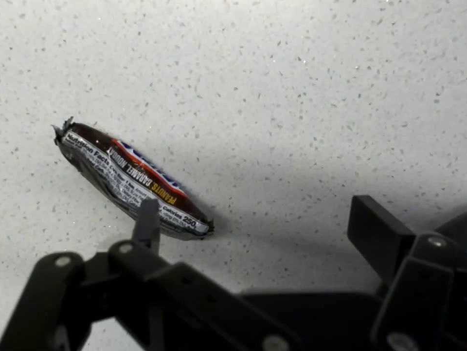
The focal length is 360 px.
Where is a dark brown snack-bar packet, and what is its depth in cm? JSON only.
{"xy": [114, 166], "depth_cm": 23.8}
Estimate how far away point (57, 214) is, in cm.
27.5
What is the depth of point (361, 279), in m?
0.266
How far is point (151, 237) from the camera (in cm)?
12.4
